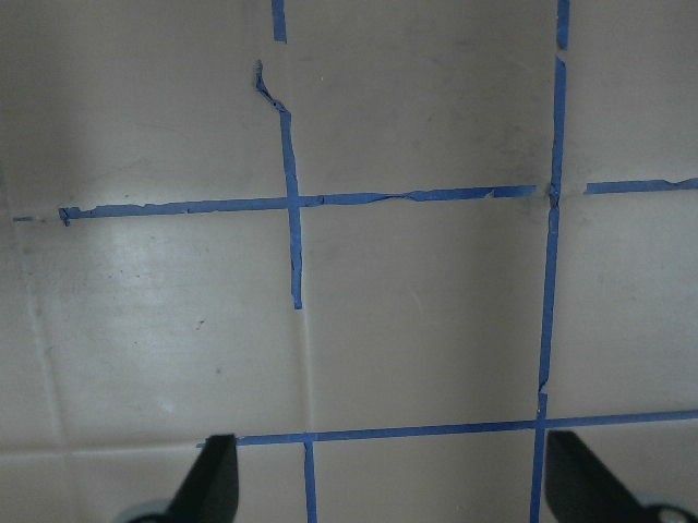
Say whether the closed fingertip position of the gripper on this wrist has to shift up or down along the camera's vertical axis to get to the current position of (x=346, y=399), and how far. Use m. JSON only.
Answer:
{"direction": "down", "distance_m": 0.081}

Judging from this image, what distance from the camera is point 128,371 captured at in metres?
0.486

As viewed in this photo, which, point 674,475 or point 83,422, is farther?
point 674,475

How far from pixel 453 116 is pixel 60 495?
542 millimetres

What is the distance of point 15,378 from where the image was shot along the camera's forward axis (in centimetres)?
48.4

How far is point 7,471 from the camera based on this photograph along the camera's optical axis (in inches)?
19.98

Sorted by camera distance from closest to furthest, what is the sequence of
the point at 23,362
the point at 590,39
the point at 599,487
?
the point at 599,487 → the point at 590,39 → the point at 23,362

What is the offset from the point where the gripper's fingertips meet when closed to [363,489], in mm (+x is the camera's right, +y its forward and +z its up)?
(-2, 368, -183)

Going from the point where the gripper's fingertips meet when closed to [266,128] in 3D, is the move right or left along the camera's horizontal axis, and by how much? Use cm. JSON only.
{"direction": "left", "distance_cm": 8.8}

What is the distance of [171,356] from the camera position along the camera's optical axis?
484mm

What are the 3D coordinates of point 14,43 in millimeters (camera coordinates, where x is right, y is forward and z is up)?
(-281, 412, 178)

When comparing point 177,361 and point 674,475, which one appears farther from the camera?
point 674,475

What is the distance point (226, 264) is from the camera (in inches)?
18.25

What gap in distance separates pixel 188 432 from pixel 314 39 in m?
0.390

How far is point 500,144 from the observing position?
1.463 feet

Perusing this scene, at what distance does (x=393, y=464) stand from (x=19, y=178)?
1.461 feet

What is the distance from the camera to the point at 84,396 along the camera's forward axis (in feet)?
1.609

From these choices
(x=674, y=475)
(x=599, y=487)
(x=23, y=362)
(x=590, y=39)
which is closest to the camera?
(x=599, y=487)

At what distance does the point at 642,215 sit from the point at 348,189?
274 millimetres

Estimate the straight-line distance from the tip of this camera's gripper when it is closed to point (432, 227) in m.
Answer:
0.321

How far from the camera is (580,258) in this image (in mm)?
474

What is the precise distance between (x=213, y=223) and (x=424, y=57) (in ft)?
0.770

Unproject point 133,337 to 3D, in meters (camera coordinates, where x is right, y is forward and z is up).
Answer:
(-0.211, 0.478, -0.075)

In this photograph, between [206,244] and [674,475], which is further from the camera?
[674,475]

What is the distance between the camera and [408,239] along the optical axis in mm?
464

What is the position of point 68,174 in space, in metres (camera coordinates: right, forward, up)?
(-0.251, 0.439, 0.073)

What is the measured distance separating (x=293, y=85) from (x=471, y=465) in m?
0.414
